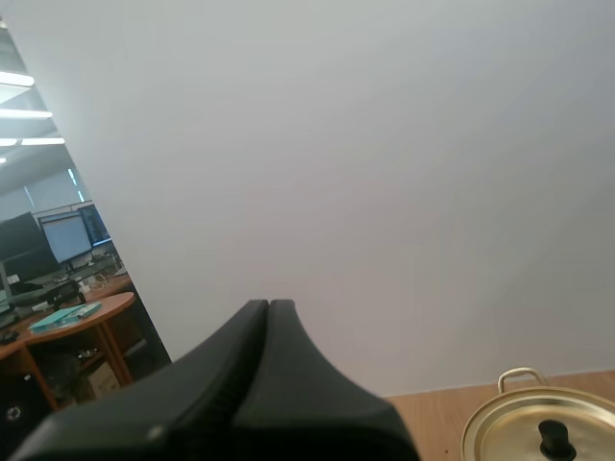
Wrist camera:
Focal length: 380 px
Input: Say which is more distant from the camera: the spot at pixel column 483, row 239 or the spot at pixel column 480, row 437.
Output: spot at pixel column 483, row 239
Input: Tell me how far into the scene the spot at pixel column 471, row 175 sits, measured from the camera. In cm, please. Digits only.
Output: 48.2
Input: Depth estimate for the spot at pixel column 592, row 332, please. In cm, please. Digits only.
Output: 50.3
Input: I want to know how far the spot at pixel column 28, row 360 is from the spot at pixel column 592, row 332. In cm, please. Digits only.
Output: 209.7
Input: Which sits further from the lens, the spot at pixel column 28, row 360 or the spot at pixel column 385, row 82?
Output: spot at pixel column 28, row 360
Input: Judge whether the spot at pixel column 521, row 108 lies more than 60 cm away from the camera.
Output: No.
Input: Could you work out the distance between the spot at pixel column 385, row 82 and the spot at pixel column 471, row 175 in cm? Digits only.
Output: 16.3
